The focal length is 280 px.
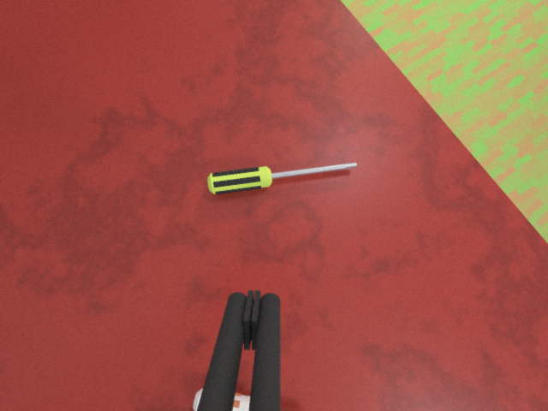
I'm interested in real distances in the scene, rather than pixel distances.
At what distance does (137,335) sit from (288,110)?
23.8cm

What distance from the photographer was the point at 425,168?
265mm

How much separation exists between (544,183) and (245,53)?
1.279 meters

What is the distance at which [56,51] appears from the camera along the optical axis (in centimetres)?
26.9

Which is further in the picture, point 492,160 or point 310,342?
point 492,160

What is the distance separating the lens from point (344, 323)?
0.770ft

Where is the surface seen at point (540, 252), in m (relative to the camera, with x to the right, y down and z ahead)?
(0.244, 0.043, 0.255)

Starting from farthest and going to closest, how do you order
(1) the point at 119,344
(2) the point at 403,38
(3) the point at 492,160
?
(2) the point at 403,38
(3) the point at 492,160
(1) the point at 119,344

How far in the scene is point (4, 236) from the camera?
235 mm

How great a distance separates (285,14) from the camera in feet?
0.951

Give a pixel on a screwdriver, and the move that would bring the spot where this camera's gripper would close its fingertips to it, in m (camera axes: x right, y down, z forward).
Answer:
(259, 177), offset (-0.003, -0.067, 0.113)

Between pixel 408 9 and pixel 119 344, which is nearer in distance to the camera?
pixel 119 344

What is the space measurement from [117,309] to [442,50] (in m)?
1.396

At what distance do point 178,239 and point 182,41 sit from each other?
19.7cm

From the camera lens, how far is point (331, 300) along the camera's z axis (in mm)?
238

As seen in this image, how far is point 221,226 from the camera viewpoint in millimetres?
245

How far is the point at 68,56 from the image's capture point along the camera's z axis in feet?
0.883

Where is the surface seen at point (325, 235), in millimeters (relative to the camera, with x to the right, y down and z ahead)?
(46, 26, 248)
